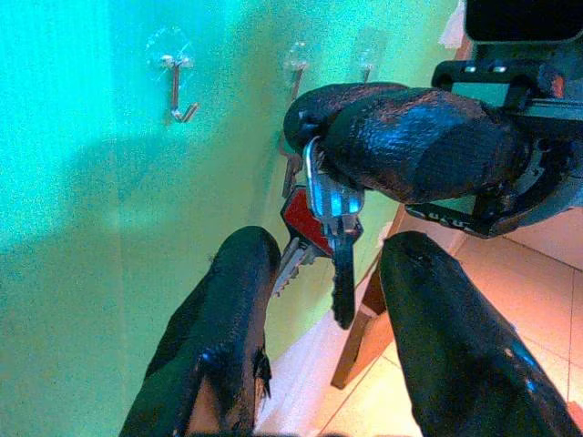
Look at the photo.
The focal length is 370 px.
What's the depth of the keys at [324, 214] in this frame? -> Approx. 93 millimetres
Determine whether the surface at [184, 172] is positioned farther from the camera than the surface at [453, 295]. -> Yep
Find how much deeper the surface at [12, 298] is than the surface at [219, 267] in this image. -> Approx. 62 millimetres
Given the surface at [408, 354] and the surface at [163, 221], return the one closer to the camera. -> The surface at [408, 354]
